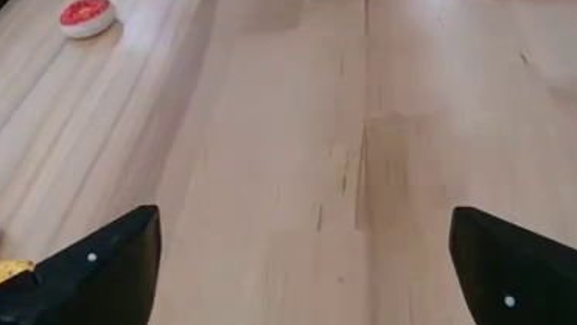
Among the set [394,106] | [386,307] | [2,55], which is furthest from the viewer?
[2,55]

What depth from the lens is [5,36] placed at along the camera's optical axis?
0.459 m

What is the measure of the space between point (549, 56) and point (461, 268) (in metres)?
0.214

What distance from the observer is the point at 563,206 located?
0.686 feet

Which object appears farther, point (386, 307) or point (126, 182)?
point (126, 182)

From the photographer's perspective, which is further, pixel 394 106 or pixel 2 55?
pixel 2 55

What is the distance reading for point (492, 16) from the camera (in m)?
0.311

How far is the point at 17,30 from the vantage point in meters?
0.461

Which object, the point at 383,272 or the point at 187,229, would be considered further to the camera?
the point at 187,229

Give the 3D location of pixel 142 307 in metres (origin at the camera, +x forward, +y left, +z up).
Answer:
(0.093, 0.027, -0.027)

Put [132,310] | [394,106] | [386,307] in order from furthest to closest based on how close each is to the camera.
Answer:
[394,106] → [386,307] → [132,310]

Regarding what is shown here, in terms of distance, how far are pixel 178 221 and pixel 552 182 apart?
0.557 ft

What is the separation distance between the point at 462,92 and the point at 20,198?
0.254m

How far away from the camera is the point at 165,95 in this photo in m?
0.328

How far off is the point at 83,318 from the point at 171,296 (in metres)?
0.153

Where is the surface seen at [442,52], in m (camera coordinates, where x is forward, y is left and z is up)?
(0.296, -0.089, 0.065)

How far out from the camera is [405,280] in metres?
0.200

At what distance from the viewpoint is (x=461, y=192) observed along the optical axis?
224 millimetres

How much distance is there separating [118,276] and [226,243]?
5.93 inches

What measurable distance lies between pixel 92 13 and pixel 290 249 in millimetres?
303

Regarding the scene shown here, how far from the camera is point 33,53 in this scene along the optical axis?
1.372 feet

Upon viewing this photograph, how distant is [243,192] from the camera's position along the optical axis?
25.2 cm

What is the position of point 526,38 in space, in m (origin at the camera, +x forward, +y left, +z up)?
(0.289, -0.135, 0.071)
